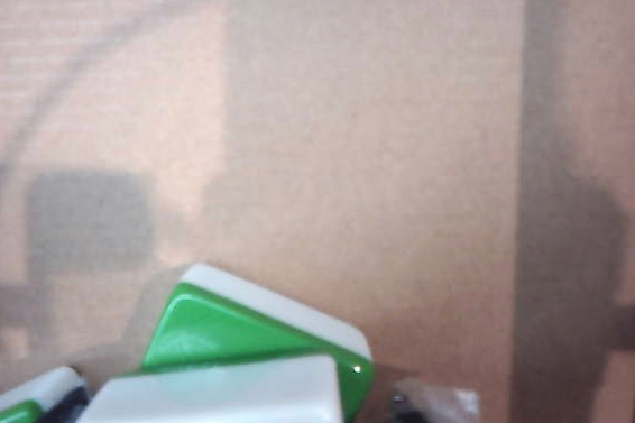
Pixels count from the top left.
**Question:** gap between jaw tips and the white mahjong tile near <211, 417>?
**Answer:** 1.8 cm in a straight line.

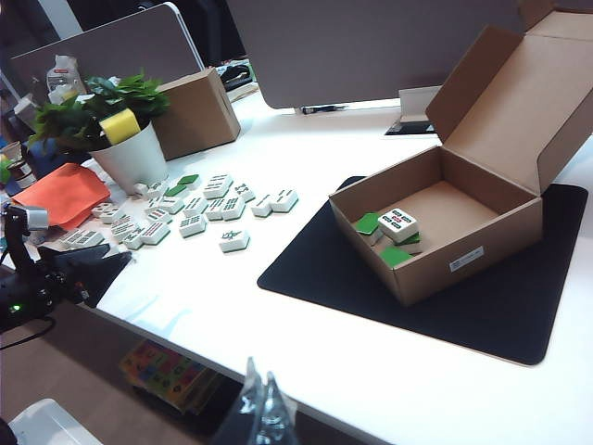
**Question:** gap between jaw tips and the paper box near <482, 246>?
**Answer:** 42.2 cm in a straight line.

